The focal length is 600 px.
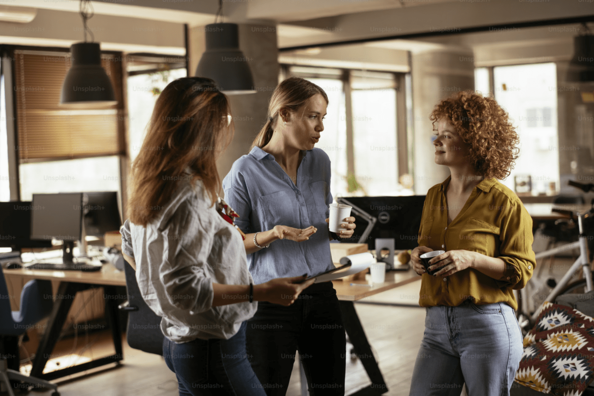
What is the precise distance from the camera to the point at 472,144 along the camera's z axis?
71.6 inches

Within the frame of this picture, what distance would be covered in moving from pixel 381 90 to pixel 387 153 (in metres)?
0.69

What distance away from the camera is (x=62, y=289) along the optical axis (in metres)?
4.32

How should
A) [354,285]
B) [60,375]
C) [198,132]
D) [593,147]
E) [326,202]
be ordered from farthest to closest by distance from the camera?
1. [593,147]
2. [60,375]
3. [354,285]
4. [326,202]
5. [198,132]

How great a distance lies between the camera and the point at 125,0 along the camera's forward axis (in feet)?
15.5

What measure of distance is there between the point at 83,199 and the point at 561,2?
172 inches

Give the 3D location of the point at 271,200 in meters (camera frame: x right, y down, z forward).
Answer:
(-0.09, 0.01, 2.09)

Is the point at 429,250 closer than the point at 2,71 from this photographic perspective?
Yes

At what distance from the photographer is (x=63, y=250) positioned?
178 inches

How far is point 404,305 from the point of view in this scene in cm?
620

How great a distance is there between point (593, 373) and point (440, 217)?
1.24m

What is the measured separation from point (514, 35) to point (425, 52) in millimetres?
880

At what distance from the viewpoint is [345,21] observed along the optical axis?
629cm

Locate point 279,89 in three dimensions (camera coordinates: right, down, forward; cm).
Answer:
(-6, -39, 215)

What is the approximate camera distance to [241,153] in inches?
220

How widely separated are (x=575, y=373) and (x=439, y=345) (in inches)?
43.1

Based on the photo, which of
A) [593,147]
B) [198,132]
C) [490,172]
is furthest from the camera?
[593,147]

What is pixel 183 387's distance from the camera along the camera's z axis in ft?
5.36

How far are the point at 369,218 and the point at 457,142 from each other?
175cm

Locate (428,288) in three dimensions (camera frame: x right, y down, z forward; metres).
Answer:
(0.41, 0.29, 1.89)

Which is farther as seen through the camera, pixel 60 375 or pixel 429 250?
pixel 60 375

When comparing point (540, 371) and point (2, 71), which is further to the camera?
point (2, 71)

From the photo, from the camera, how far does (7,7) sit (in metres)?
4.87
